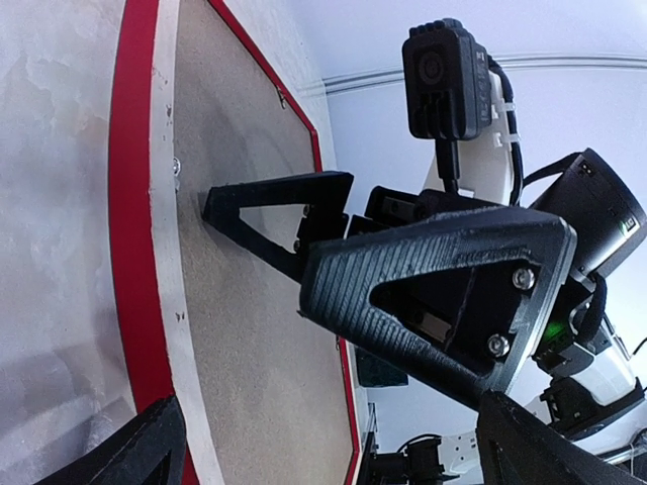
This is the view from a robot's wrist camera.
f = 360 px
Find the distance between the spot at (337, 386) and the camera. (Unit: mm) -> 361
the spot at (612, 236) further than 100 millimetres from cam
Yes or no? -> yes
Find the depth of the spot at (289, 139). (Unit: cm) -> 32.1
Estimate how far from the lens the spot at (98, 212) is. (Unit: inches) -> 4.1
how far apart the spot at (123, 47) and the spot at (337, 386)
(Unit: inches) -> 13.9
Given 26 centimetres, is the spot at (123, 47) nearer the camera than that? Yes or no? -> yes
